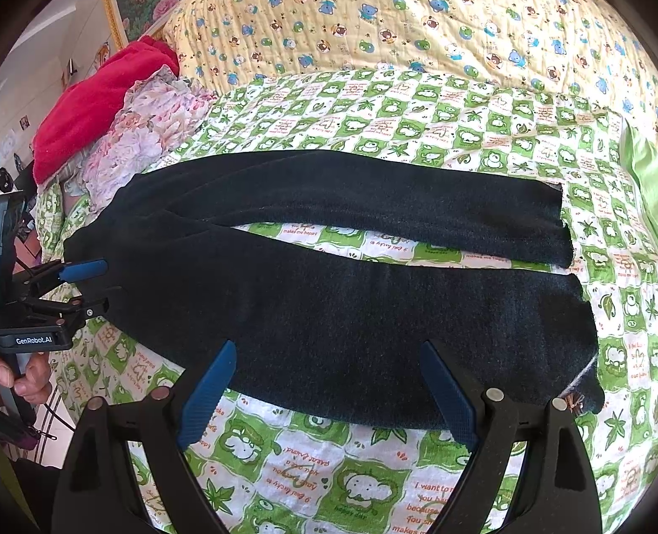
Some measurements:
delta depth the spot at x=399, y=172 vs the spot at x=434, y=343?
A: 15.8 centimetres B: 9.6 centimetres C: 5.8 centimetres D: 26.1 centimetres
A
Of the spot at x=273, y=213 and the spot at x=294, y=355, which sits deeper in the scene?
A: the spot at x=273, y=213 B: the spot at x=294, y=355
A
how far is it the spot at x=399, y=172 to the spot at x=492, y=437
A: 25.7 centimetres B: 16.7 centimetres C: 10.8 centimetres D: 39.7 centimetres
A
Distance from the spot at x=405, y=304 to the spot at x=190, y=237?
A: 22.2 centimetres B: 10.5 centimetres C: 4.9 centimetres D: 2.3 centimetres
A
I want to know how far the spot at x=190, y=237 is from the camera.
A: 24.6 centimetres B: 54.0 centimetres
A
